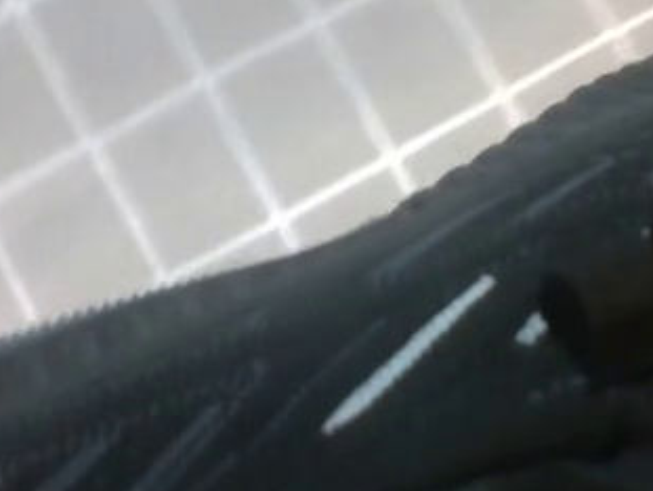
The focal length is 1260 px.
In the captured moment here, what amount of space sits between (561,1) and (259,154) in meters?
0.106

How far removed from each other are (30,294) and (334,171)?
3.89 inches

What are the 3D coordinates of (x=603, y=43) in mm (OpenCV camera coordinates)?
(86, -63, 396)

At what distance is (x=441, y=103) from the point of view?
0.393 m

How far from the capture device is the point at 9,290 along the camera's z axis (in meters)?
0.383

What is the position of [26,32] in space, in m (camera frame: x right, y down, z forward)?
(-0.091, -0.065, 0.396)

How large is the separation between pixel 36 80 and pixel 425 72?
119 millimetres

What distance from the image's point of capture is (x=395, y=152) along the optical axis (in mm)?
390

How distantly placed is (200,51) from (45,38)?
47 millimetres

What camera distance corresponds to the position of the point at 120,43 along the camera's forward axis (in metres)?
0.396

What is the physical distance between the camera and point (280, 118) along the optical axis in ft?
1.285

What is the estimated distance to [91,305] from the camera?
381 millimetres

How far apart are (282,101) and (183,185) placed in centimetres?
4.0

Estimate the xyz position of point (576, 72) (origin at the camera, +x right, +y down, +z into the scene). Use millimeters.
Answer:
(78, -54, 394)

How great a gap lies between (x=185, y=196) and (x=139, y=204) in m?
0.014

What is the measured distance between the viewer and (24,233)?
386 millimetres

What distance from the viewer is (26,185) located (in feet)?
1.273

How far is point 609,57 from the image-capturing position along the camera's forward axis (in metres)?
0.395
